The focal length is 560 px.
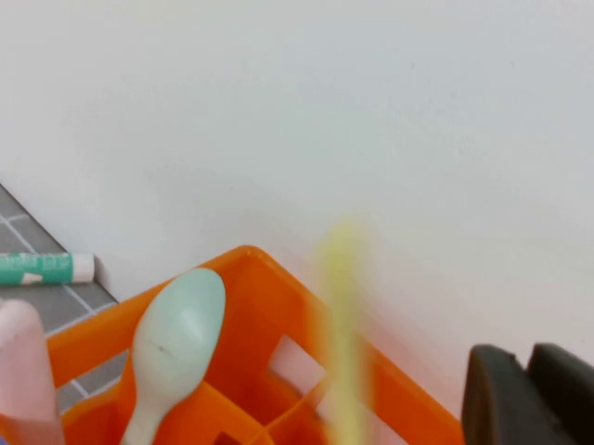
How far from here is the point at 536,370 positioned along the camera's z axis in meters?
0.110

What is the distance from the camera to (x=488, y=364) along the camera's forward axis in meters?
0.103

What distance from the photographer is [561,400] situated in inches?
3.97

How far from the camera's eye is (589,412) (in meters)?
0.093

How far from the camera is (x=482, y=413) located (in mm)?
100

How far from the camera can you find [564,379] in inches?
3.95

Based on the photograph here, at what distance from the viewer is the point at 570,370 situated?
10.1 centimetres

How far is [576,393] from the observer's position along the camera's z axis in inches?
3.80

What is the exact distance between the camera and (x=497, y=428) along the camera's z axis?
0.084 metres
